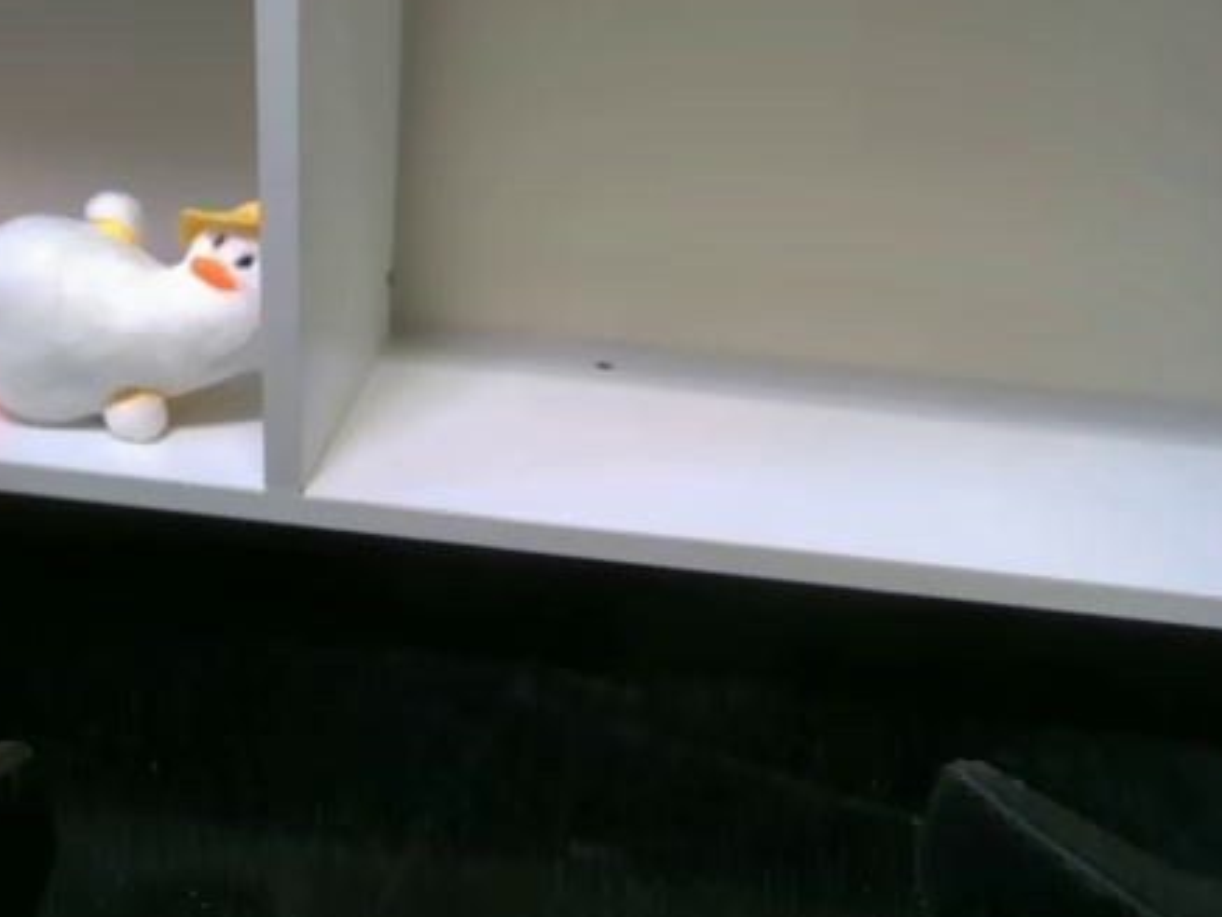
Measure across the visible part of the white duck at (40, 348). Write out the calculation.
Real size: about 7.4 cm
Edges: (35, 421), (52, 215)
Size in the image = sqrt((52 - 35)^2 + (421 - 215)^2) = 207 px
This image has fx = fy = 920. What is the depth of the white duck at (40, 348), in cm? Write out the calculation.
Depth = focal length * real size / size in the image = 920 * 7.4 / 207 = 32.9 cm
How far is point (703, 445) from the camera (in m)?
0.381
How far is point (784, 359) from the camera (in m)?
0.483
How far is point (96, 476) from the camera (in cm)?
30.8
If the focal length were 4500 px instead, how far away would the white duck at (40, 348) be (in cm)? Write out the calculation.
Depth = focal length * real size / size in the image = 4500 * 7.4 / 207 = 160.9 cm
